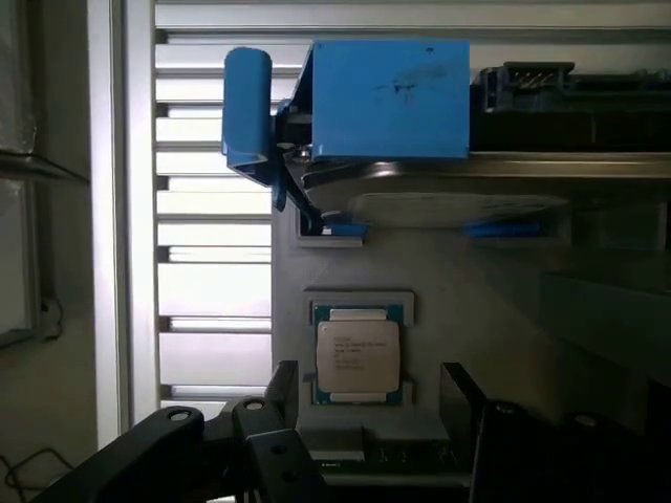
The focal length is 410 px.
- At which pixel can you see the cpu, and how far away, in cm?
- (358, 359), 21.1 centimeters
